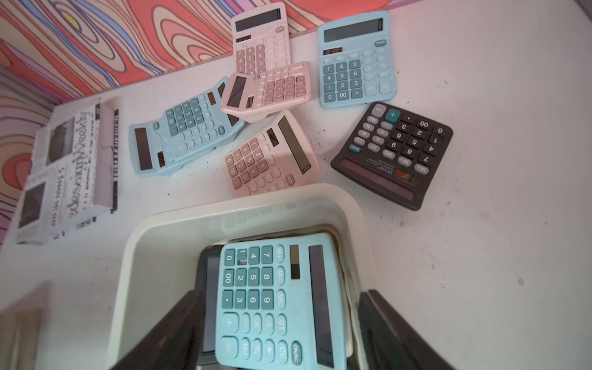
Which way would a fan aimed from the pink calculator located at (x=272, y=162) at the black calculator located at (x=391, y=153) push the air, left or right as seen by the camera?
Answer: Right
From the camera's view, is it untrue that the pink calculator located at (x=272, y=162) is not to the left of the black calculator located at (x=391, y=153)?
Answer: Yes
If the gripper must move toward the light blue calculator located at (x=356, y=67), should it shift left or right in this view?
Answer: Right
